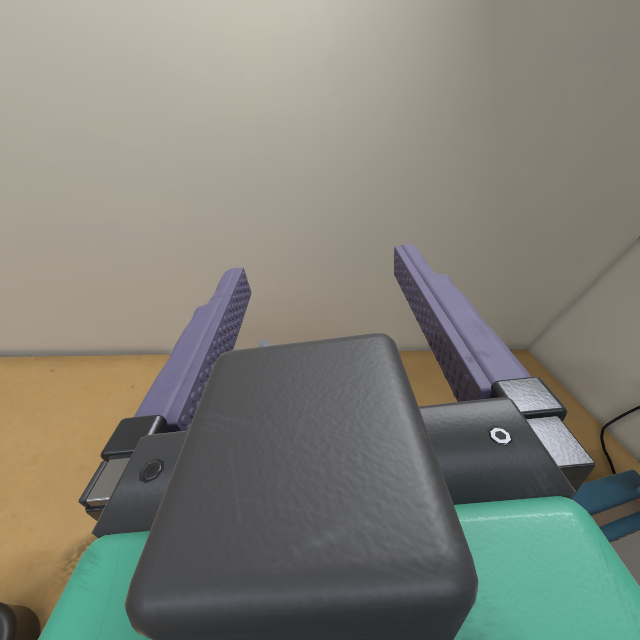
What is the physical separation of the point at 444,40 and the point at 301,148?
220mm

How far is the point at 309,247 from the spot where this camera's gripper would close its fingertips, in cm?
38.3

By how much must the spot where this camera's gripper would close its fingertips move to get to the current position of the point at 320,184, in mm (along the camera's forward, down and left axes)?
(298, -182, -1)

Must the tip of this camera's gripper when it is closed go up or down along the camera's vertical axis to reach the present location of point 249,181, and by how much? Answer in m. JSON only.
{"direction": "up", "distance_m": 0.173}

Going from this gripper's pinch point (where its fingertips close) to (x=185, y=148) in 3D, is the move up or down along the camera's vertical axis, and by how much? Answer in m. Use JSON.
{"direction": "up", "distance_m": 0.194}

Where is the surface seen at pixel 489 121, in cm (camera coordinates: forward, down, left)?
(46.6, -30.7, -26.3)

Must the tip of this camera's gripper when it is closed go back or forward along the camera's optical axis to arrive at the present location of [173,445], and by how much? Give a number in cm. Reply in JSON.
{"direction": "back", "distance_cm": 10.3}

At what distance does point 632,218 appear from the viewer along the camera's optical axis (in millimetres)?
710

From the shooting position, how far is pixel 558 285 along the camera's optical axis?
2.688 ft

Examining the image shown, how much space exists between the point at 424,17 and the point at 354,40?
0.293ft

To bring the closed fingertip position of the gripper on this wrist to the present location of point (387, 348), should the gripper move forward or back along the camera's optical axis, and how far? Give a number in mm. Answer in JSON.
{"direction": "back", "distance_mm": 119}

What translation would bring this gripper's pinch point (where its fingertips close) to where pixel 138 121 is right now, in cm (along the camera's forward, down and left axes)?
(19.1, -20.9, 21.6)

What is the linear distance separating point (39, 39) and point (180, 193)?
0.179m

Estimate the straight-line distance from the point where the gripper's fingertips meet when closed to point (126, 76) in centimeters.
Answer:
35.8

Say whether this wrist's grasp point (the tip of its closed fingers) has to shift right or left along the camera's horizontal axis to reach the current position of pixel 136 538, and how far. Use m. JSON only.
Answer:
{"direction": "left", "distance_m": 0.030}

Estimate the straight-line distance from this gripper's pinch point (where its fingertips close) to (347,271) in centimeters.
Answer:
43.8

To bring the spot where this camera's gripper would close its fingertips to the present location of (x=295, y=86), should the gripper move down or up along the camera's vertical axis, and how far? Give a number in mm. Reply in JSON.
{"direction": "up", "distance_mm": 263}

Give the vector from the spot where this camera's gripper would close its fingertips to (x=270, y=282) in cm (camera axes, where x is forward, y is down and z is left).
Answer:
(39.9, -4.3, 9.3)

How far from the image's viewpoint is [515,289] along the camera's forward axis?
2.561 ft

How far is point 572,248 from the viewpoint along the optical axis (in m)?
0.728
